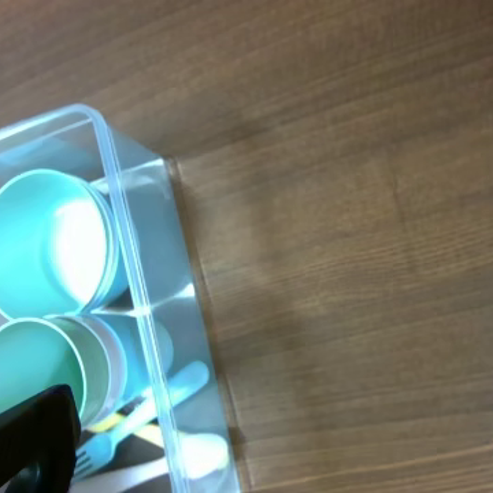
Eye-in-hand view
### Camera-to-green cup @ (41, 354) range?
28.6 cm.

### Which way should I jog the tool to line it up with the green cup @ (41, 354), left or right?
Left.

